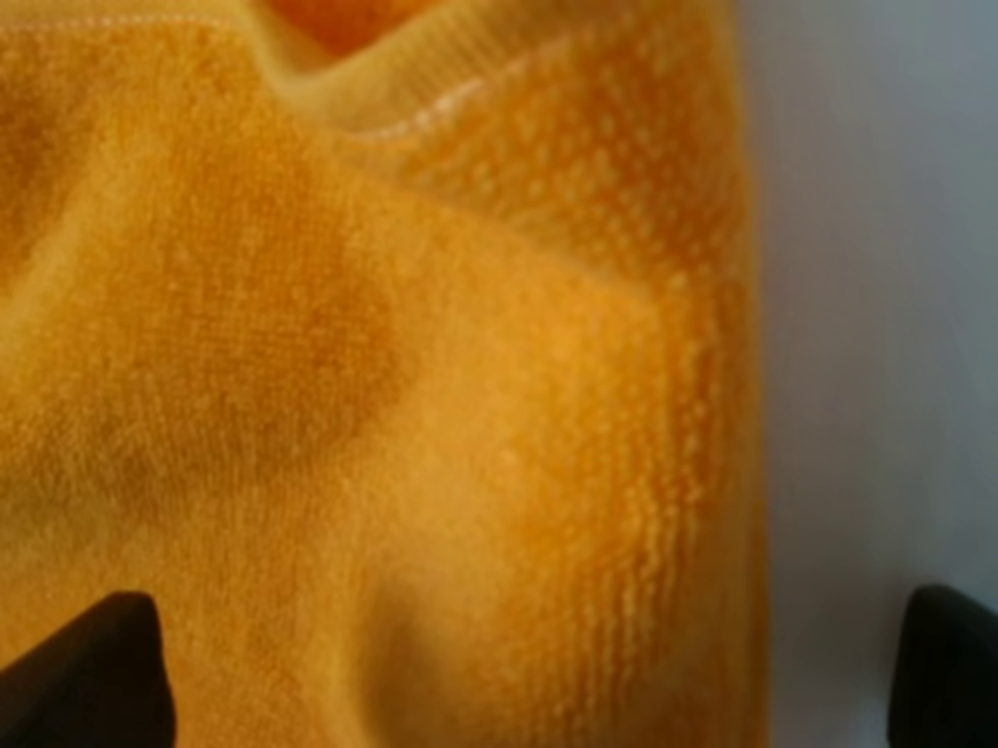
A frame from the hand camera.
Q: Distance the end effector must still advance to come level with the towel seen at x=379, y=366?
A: About 20 millimetres.
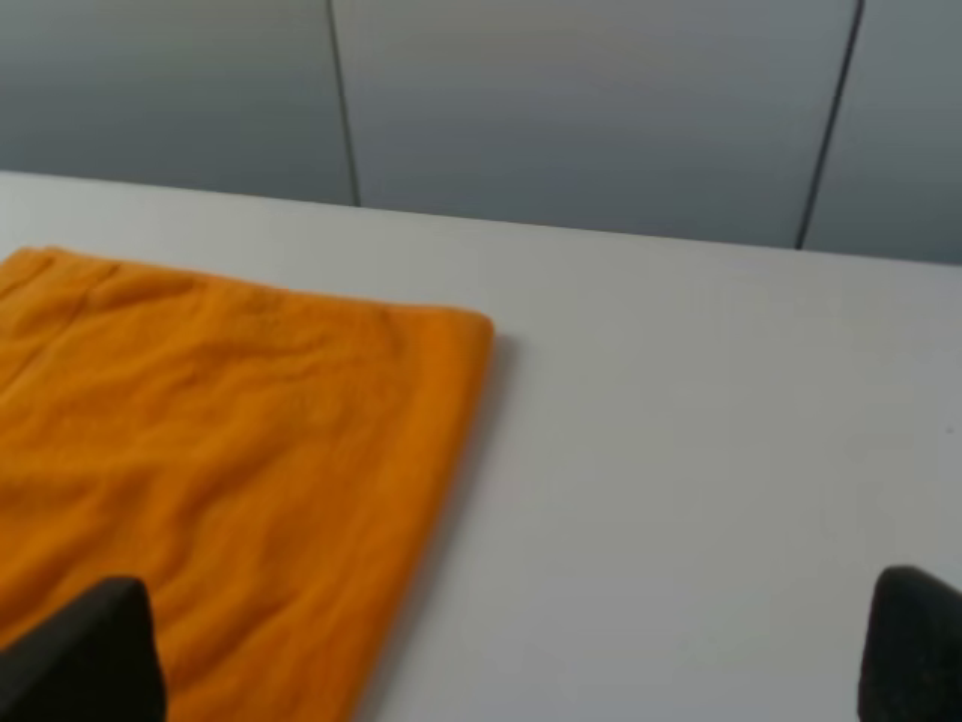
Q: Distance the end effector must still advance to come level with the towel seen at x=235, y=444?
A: About 329 millimetres.
